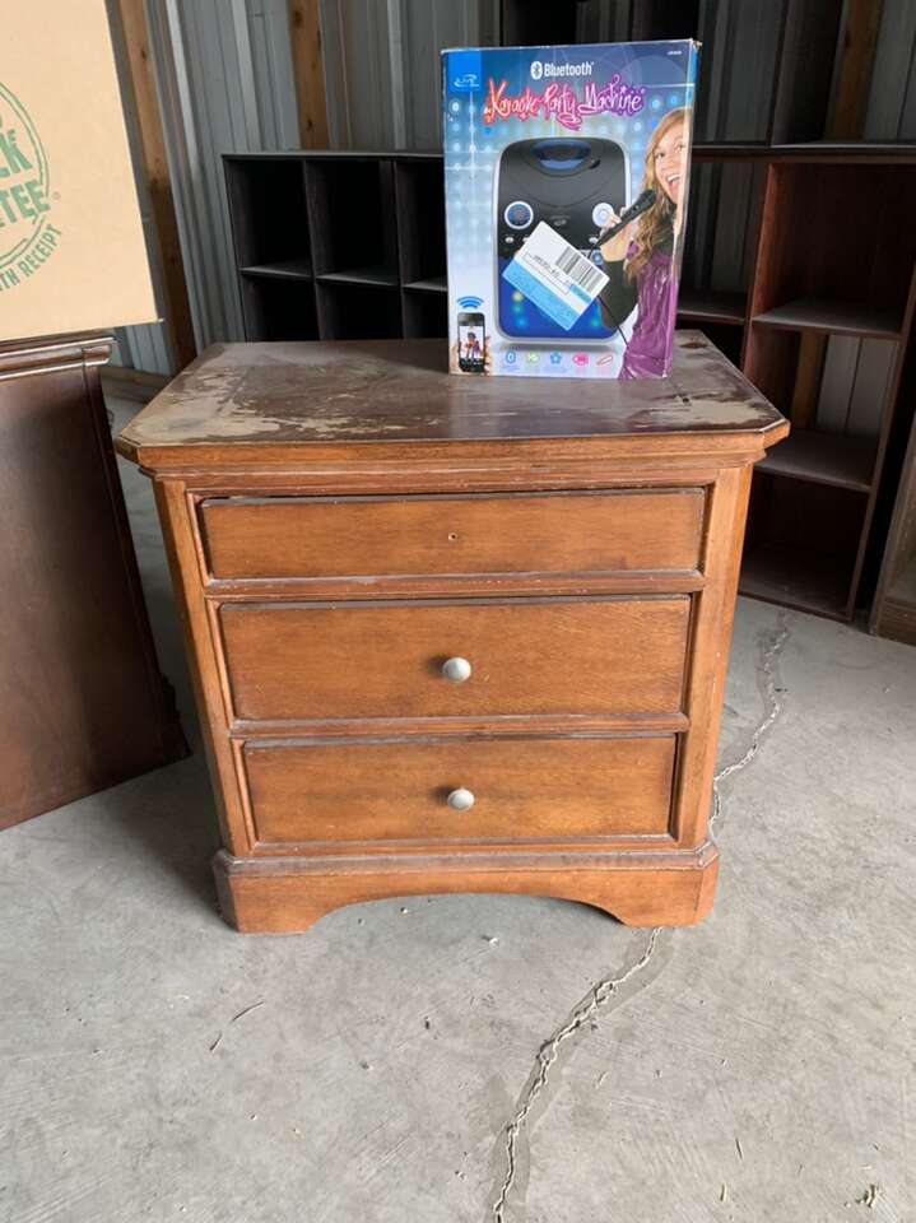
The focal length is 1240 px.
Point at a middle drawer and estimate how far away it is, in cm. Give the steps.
Location: (465, 637)
Opposite edges: (228, 664), (683, 652)
Span in pixels = √((683 - 228)² + (664 - 652)²) = 455 px
True span ≈ 51.4 cm
Depth = focal length × true span / span in pixels = 1240 × 51.4 / 455 = 140.1 cm
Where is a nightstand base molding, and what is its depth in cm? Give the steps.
Location: (469, 872)
Opposite edges: (217, 887), (714, 879)
Span in pixels = √((714 - 217)² + (887 - 879)²) = 497 px
True span ≈ 61.6 cm
Depth = focal length × true span / span in pixels = 1240 × 61.6 / 497 = 153.7 cm
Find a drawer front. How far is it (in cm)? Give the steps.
Location: (452, 535)
Opposite edges: (204, 539), (701, 528)
Span in pixels = √((701 - 204)² + (539 - 528)²) = 497 px
True span ≈ 53.1 cm
Depth = focal length × true span / span in pixels = 1240 × 53.1 / 497 = 132.5 cm
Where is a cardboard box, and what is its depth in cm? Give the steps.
Location: (567, 207)
Opposite edges: (554, 375), (577, 46)
Span in pixels = √((577 - 554)² + (375 - 46)²) = 330 px
True span ≈ 36.1 cm
Depth = focal length × true span / span in pixels = 1240 × 36.1 / 330 = 135.6 cm
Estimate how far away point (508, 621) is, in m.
1.372
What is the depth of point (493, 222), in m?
1.377
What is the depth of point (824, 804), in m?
1.797
